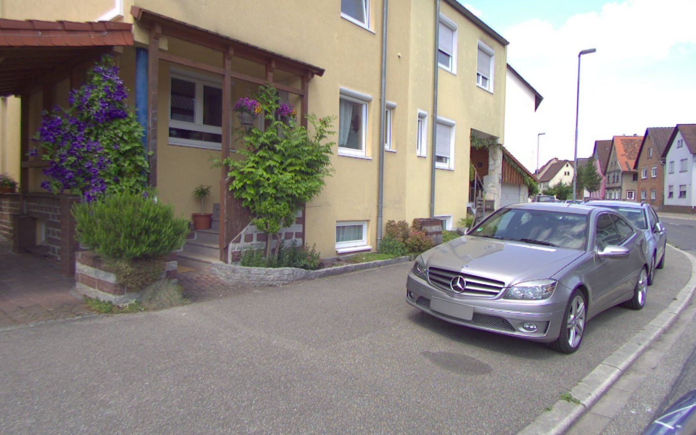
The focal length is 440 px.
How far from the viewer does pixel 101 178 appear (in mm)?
5138

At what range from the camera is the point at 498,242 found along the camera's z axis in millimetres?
5114

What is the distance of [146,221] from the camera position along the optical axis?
188 inches

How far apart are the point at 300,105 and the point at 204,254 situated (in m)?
3.12

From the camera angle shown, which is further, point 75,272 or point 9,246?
point 9,246

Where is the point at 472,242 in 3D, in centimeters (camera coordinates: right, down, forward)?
(145, 28, 527)

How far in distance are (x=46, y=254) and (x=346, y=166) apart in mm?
5771

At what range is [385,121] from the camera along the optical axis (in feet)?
35.1

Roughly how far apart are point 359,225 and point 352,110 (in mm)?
2643

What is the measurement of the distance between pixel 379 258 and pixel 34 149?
5.90m

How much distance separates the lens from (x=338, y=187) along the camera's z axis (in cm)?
906

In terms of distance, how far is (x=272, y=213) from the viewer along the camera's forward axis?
6664mm

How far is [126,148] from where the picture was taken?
539 centimetres

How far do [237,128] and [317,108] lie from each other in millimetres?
1732

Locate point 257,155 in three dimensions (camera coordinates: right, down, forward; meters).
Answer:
(-1.46, -0.96, 6.93)

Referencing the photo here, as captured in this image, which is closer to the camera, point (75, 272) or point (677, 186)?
point (75, 272)

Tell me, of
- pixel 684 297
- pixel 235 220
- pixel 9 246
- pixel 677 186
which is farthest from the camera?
pixel 677 186

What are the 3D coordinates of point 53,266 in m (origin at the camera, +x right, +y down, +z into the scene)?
(-4.87, 0.77, 6.97)

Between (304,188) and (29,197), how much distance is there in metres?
5.42

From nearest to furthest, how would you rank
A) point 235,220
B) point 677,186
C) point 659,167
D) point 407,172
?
point 235,220 → point 407,172 → point 677,186 → point 659,167

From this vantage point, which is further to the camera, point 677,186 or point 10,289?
point 677,186

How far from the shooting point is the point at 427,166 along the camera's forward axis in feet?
39.3

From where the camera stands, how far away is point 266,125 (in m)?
7.23
